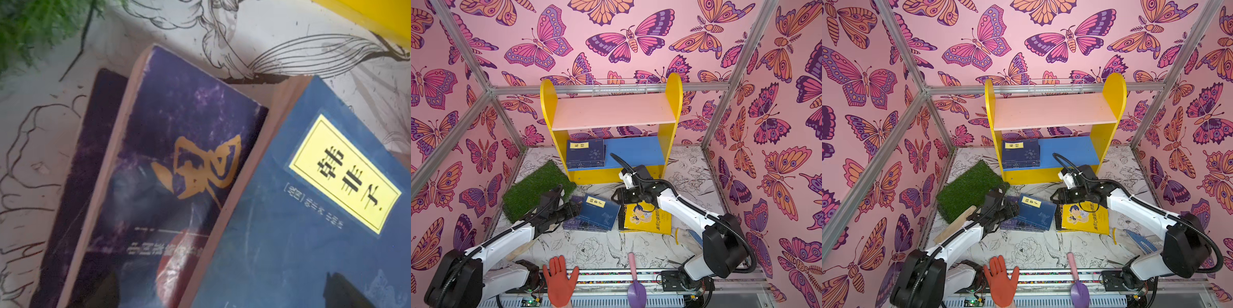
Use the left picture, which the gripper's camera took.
1. Would moving the gripper 0.92 inches in its pointing direction leave it still before the dark purple book at pixel (176, 158)?
[A] Yes
[B] No
[A] Yes
2. Would moving the gripper 1.1 inches in its pointing direction leave it still before the yellow label at pixel (347, 174)?
[A] Yes
[B] No
[A] Yes
3. On which side, left or right, of the fingers is the dark purple book at pixel (176, 158)?
[A] right
[B] left
[B] left
4. What's the horizontal offset of the yellow label at pixel (347, 174) from the tool tip in this view?
[A] left 2.9 inches
[B] right 2.9 inches
[B] right 2.9 inches
5. Where does the dark purple book at pixel (176, 158) lie vertically with respect to the gripper's line of approach, according to the wrist camera?
[A] down 1.1 inches
[B] up 1.1 inches
[B] up 1.1 inches
